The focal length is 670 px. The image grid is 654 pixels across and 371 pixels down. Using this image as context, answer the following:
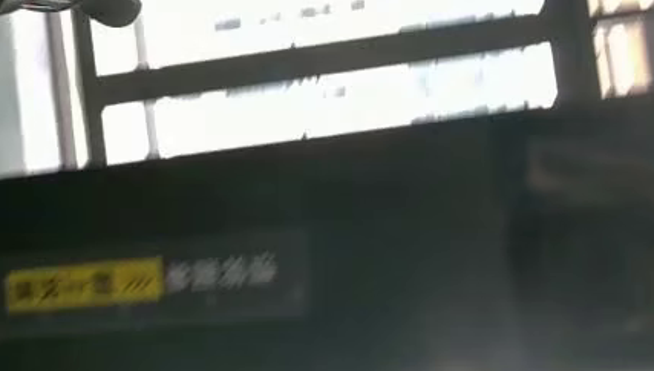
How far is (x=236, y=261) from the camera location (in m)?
0.37

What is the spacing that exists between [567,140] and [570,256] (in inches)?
2.40

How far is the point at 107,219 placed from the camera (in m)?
0.36

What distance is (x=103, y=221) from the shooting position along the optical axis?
0.36 metres

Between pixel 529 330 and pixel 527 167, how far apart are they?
86mm

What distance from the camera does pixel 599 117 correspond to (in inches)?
14.65

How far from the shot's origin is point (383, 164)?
1.209 ft

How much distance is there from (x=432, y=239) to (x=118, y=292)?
0.574 ft

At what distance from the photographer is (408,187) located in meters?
0.37

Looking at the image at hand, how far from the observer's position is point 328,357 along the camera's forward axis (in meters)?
0.37

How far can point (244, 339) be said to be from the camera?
0.37 meters

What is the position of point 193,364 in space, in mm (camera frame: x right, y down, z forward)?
(-75, 99, 369)

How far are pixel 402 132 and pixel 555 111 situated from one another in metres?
0.08

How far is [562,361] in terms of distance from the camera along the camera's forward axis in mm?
379

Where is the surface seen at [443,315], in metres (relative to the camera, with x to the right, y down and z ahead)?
(0.060, 0.068, 0.374)

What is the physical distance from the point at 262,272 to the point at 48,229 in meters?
0.12

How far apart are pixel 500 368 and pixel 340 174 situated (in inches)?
5.22

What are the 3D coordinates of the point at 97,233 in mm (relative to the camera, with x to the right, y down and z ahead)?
(-130, 28, 364)
